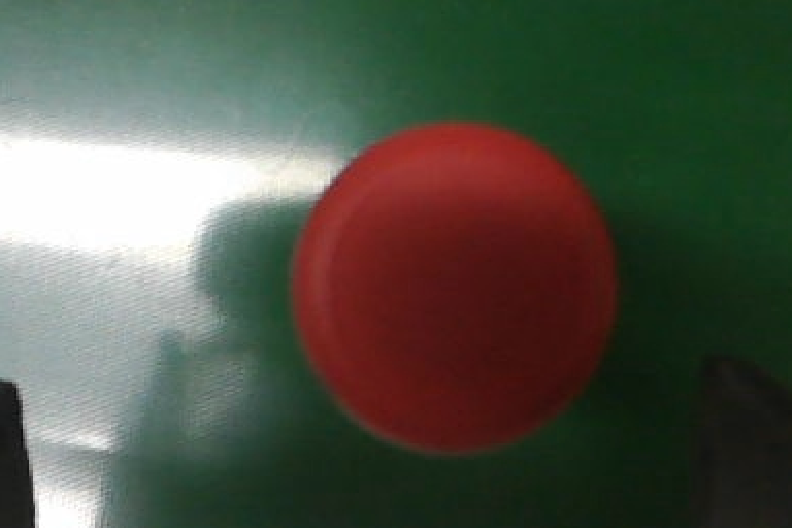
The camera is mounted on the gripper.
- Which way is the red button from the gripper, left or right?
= right
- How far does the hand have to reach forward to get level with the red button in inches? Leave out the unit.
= 0.9
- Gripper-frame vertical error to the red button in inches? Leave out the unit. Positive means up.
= 0.3
